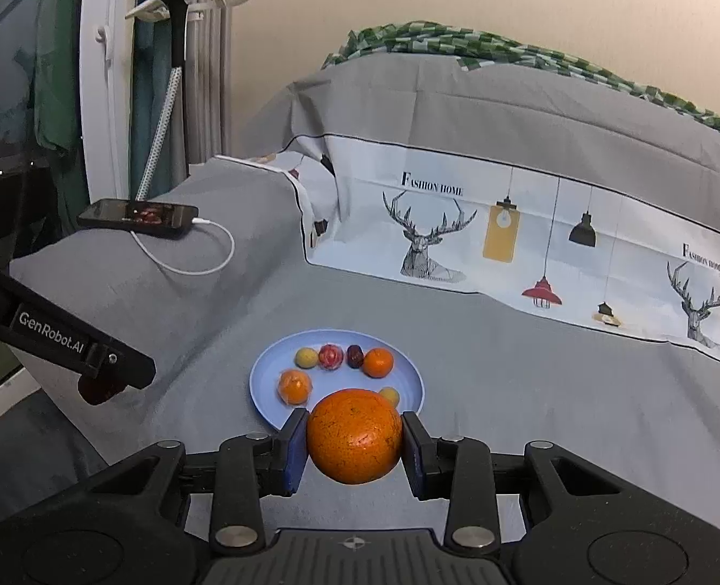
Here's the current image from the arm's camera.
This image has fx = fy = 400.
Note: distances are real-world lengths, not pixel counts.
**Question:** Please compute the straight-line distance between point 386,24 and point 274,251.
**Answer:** ~693 mm

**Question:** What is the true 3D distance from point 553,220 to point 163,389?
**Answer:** ~728 mm

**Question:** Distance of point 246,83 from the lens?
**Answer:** ~1083 mm

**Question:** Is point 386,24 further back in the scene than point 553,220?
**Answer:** yes

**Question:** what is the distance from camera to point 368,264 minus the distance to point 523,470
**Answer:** ~681 mm

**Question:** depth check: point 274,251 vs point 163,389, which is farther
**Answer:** point 274,251

